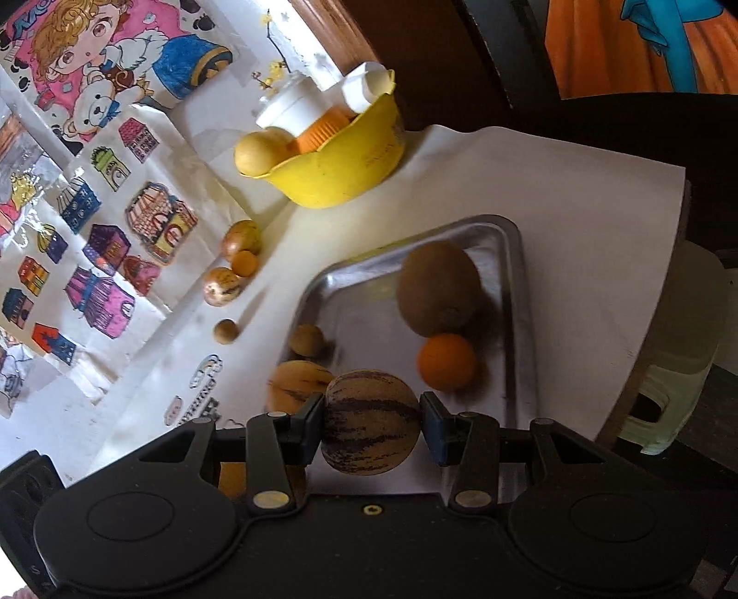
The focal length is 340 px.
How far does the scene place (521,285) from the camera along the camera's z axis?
18.7 centimetres

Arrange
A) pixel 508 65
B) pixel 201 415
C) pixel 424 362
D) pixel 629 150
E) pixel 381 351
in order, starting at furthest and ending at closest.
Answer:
pixel 629 150
pixel 508 65
pixel 201 415
pixel 381 351
pixel 424 362

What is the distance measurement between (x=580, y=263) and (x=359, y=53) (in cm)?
36.7

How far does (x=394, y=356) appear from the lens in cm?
23.7

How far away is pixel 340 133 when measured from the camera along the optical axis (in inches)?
11.59

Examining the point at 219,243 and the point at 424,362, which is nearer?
the point at 424,362

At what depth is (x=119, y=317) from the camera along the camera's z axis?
0.385m

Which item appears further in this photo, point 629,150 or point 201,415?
point 629,150

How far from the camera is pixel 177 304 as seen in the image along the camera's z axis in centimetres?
43.8

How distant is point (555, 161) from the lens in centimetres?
26.5

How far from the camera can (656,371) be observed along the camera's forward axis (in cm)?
36.3

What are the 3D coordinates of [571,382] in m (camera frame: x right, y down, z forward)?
(0.110, 0.036, 0.166)

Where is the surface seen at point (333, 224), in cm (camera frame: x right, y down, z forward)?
(-4.6, -10.7, 38.6)

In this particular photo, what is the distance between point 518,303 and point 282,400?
0.153m

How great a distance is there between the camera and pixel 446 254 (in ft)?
0.632

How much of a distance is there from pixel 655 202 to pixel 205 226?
1.675 ft

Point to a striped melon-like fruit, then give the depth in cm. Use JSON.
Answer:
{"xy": [371, 421], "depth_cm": 11.9}

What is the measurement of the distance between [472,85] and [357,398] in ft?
1.796
